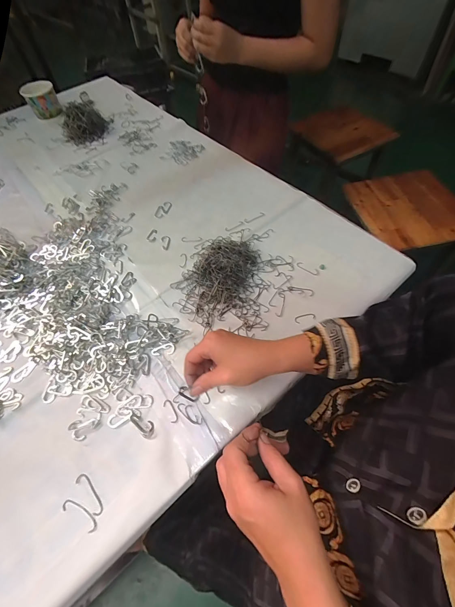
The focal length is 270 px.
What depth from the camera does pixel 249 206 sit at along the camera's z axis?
0.598 m

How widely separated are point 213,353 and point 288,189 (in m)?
0.475

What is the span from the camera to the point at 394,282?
501 mm

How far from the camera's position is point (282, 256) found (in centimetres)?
52.4

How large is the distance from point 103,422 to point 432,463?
380mm

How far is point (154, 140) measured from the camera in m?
0.765

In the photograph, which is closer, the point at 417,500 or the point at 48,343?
the point at 417,500

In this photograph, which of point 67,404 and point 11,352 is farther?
point 11,352

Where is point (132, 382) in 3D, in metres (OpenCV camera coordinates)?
(-0.143, 0.120, 0.415)

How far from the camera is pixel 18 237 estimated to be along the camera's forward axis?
611 millimetres

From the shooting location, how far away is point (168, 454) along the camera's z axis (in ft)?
1.202

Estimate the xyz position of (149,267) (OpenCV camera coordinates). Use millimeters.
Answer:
(-152, -70, 533)

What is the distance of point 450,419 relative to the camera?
21.5 centimetres

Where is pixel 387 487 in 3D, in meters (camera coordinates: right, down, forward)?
(0.136, 0.156, 0.233)

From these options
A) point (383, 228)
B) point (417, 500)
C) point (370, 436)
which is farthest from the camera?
point (383, 228)

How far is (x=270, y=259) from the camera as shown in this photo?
52.6cm

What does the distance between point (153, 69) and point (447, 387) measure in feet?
4.981

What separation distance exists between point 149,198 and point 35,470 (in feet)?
1.826

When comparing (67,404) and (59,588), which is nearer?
(59,588)

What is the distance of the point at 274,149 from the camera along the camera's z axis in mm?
951

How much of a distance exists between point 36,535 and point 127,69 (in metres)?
1.553

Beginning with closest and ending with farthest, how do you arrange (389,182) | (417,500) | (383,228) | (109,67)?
(417,500) → (383,228) → (389,182) → (109,67)

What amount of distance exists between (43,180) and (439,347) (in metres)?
0.893
